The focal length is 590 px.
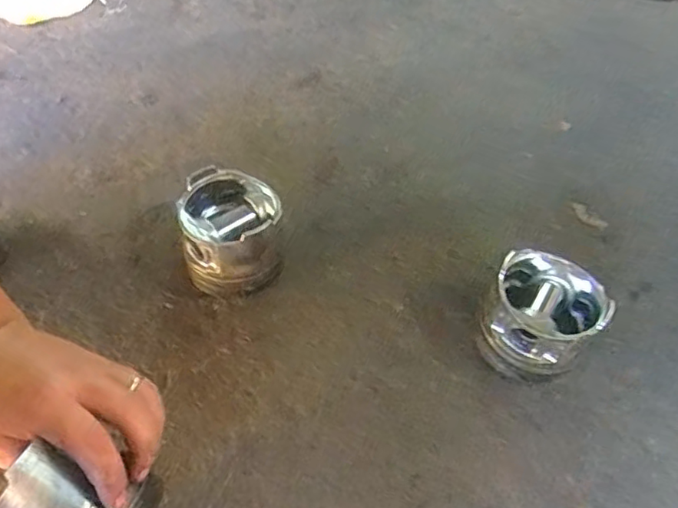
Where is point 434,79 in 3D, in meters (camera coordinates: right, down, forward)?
(0.134, -0.247, 0.836)

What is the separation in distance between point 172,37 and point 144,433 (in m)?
0.668

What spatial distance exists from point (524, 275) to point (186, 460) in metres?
0.333

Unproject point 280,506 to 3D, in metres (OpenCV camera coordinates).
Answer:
(-0.044, 0.191, 0.446)

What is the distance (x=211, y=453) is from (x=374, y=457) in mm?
130

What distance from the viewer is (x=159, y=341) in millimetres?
527

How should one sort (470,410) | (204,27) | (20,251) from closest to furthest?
(470,410)
(20,251)
(204,27)

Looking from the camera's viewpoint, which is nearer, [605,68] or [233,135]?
[233,135]

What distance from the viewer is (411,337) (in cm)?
55.6

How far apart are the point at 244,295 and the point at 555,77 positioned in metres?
0.647

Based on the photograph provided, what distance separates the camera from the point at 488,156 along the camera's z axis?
0.747 m

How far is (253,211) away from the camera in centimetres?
55.1

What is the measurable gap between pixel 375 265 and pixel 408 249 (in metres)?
0.044

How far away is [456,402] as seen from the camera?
52.0 centimetres

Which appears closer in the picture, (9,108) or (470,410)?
(470,410)

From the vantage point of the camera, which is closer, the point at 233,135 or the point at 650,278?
the point at 650,278

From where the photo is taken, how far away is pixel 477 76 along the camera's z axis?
0.851m

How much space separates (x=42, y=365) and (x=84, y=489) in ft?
0.259

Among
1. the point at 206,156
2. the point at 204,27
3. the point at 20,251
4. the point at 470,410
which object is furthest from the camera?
the point at 204,27

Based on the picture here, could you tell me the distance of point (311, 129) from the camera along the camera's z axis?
2.422 feet

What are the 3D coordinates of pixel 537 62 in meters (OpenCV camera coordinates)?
(0.316, -0.306, 0.947)

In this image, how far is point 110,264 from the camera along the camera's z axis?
579mm

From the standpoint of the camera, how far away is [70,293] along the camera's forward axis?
0.553 m
